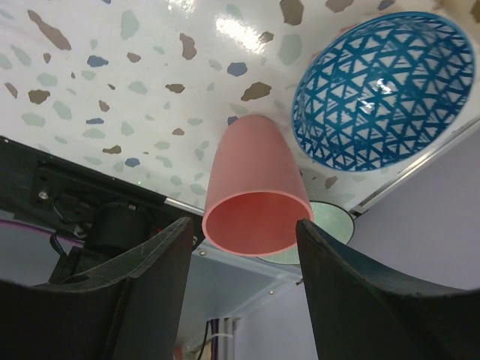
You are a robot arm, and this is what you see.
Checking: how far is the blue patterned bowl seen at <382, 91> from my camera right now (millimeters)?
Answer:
It's roughly 237 millimeters from the lens.
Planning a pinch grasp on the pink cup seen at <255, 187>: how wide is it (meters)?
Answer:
Somewhere near 0.071 meters.
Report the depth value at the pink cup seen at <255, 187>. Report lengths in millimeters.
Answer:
Approximately 185 millimeters.
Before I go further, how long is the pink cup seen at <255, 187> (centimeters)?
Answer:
Around 11.8 centimeters, longest side.
